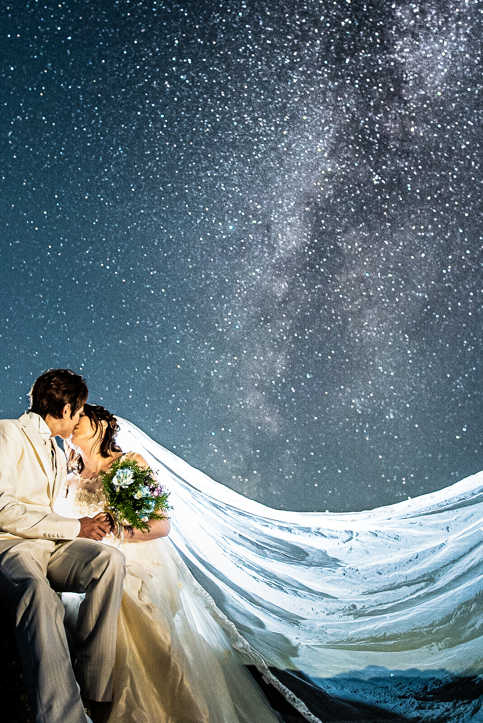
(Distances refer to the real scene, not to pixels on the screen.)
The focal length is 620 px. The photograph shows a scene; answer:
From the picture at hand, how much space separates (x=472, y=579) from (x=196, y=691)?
2047 millimetres

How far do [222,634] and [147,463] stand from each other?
128cm

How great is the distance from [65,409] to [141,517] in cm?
82

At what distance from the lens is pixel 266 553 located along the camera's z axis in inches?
202

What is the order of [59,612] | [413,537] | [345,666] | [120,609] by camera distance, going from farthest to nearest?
1. [413,537]
2. [345,666]
3. [120,609]
4. [59,612]

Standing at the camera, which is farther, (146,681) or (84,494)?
(84,494)

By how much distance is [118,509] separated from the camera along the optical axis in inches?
153

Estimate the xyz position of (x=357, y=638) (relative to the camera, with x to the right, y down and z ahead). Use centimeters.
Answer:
(78, 187, 440)

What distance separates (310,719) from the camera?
147 inches

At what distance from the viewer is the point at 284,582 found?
4885 millimetres

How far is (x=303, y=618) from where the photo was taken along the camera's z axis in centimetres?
459

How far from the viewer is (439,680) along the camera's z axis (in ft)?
12.8

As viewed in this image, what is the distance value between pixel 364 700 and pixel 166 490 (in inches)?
68.8

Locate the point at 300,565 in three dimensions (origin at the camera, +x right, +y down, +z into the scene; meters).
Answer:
(0.46, 1.61, 5.07)

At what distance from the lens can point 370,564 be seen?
4947mm

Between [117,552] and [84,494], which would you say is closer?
[117,552]

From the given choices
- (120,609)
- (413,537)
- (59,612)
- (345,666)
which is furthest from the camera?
(413,537)

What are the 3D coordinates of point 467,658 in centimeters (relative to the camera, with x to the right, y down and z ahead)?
(137, 181, 399)

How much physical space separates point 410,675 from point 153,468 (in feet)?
7.75

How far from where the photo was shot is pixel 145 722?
3.33m

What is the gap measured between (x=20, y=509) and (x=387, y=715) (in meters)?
2.42

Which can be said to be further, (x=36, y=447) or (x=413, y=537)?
(x=413, y=537)

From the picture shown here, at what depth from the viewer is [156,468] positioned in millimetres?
5386
